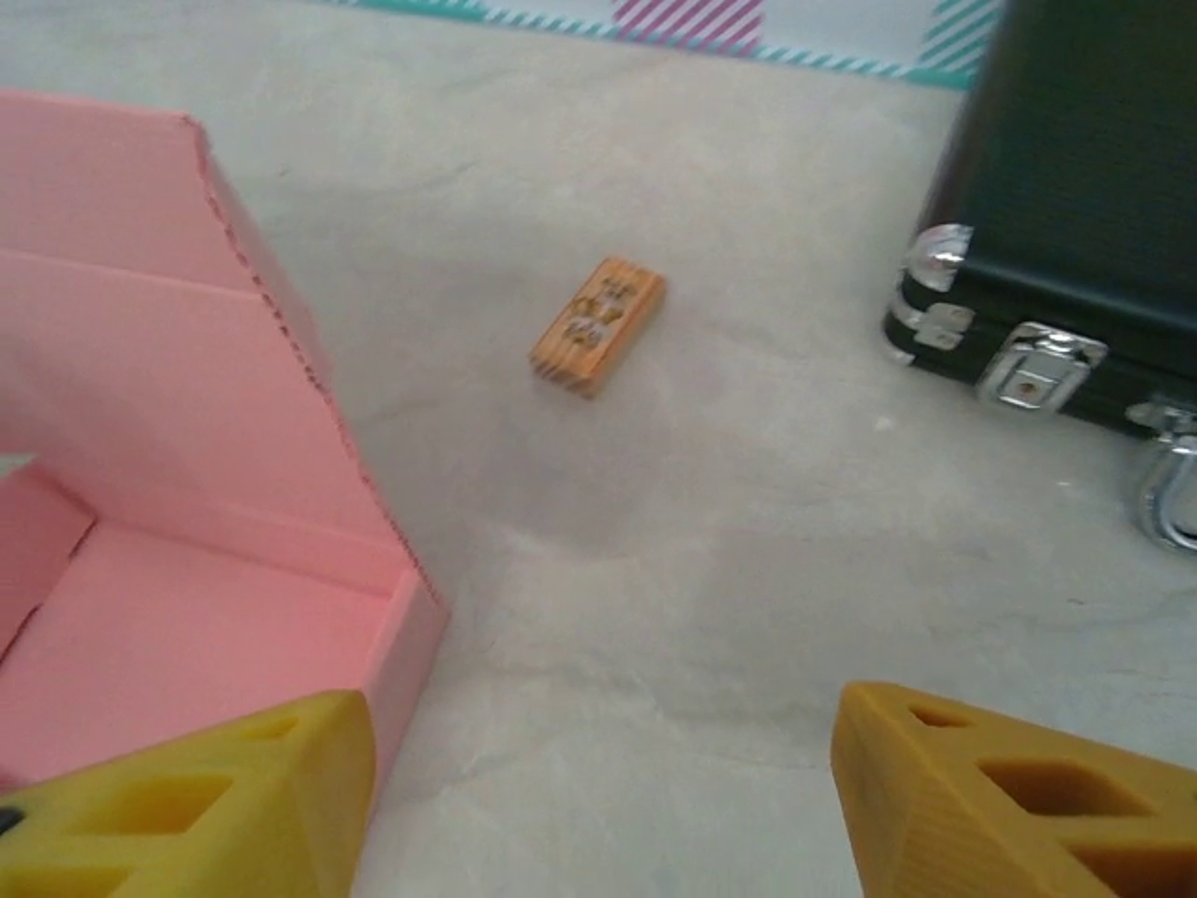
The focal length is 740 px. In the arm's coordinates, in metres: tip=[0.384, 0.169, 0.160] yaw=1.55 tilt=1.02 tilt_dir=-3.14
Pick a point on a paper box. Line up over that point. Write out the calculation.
Paper box: at (210, 565)
Spot straight below the gripper: (624, 832)
Gap right in the image ≈ -0.149 m
Gap up in the image ≈ 0.089 m
Image right, in the arm's axes = (cos(yaw), sin(yaw)) = (cos(1.55), sin(1.55)) = (0.021, 1.000)
Image up, in the arm's axes = (-sin(yaw), cos(yaw)) = (-1.000, 0.021)
Move = gap right × image right + gap up × image up = -0.149 × (0.021, 1.000) + 0.089 × (-1.000, 0.021) = (-0.092, -0.147) m
Goal = tip + move = (0.384, 0.169) + (-0.092, -0.147) = (0.292, 0.022) m
Distance to move = √((-0.092)² + (-0.147)²) = 0.173 m
Lined up before the move (within 0.02 m)? 0.173 ≥ 0.02, so no
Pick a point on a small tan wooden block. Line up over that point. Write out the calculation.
Small tan wooden block: at (595, 328)
Spot straight below the gripper: (624, 832)
Gap right in the image ≈ -0.005 m
Gap up in the image ≈ 0.178 m
Image right, in the arm's axes = (cos(yaw), sin(yaw)) = (cos(1.55), sin(1.55)) = (0.021, 1.000)
Image up, in the arm's axes = (-sin(yaw), cos(yaw)) = (-1.000, 0.021)
Move = gap right × image right + gap up × image up = -0.005 × (0.021, 1.000) + 0.178 × (-1.000, 0.021) = (-0.178, -0.001) m
Goal = tip + move = (0.384, 0.169) + (-0.178, -0.001) = (0.206, 0.168) m
Distance to move = √((-0.178)² + (-0.001)²) = 0.178 m
Lined up before the move (within 0.02 m)? 0.178 ≥ 0.02, so no
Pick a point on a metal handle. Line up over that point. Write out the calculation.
Metal handle: at (1169, 466)
Spot straight below the gripper: (624, 832)
Gap right in the image ≈ 0.182 m
Gap up in the image ≈ 0.101 m
Image right, in the arm's axes = (cos(yaw), sin(yaw)) = (cos(1.55), sin(1.55)) = (0.021, 1.000)
Image up, in the arm's axes = (-sin(yaw), cos(yaw)) = (-1.000, 0.021)
Move = gap right × image right + gap up × image up = 0.182 × (0.021, 1.000) + 0.101 × (-1.000, 0.021) = (-0.097, 0.184) m
Goal = tip + move = (0.384, 0.169) + (-0.097, 0.184) = (0.287, 0.353) m
Distance to move = √((-0.097)² + 0.184²) = 0.208 m
Lined up before the move (within 0.02 m)? 0.208 ≥ 0.02, so no
